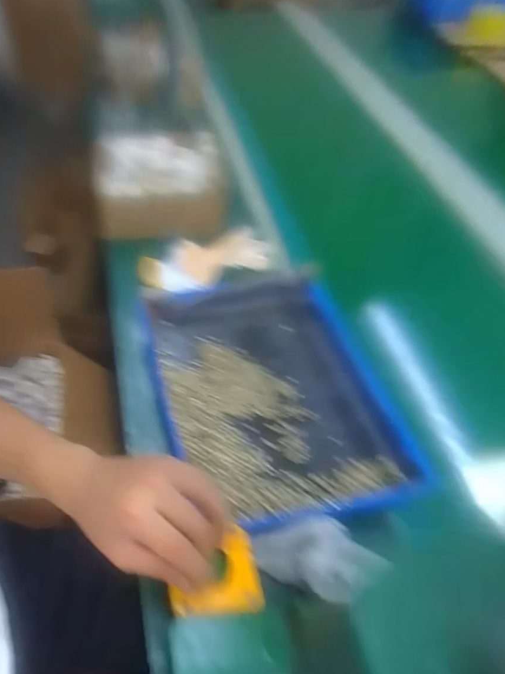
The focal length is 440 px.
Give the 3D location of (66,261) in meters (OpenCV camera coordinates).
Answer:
(-0.761, -0.302, 1.743)

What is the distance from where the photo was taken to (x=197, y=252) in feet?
2.34

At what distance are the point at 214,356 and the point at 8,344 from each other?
1113 millimetres

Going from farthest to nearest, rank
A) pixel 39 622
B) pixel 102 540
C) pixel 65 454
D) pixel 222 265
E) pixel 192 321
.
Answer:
pixel 222 265 > pixel 192 321 > pixel 39 622 > pixel 65 454 > pixel 102 540

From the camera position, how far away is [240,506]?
1.358 ft

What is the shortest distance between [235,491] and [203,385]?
0.476 ft

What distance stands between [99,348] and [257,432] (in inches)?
40.62

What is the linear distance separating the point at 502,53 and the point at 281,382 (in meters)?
1.60

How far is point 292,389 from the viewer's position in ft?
1.79

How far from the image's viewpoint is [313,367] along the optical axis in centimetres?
58.2

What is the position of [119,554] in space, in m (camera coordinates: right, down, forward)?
(-0.099, 0.164, 0.294)

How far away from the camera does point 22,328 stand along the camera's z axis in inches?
54.15

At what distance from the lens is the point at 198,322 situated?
0.60 meters

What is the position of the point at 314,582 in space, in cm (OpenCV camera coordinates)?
(5.4, 21.5, 36.9)

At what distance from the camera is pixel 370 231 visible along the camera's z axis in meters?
1.61

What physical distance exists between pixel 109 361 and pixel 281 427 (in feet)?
3.29

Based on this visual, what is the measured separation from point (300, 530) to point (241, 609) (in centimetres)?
10.3

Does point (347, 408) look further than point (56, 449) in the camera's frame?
Yes

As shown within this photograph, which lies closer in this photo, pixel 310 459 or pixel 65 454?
pixel 65 454

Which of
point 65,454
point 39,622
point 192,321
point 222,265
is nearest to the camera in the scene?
point 65,454

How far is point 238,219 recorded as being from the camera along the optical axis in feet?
2.67

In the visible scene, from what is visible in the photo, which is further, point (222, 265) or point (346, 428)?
point (222, 265)

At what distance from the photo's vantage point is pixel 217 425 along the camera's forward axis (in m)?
0.48
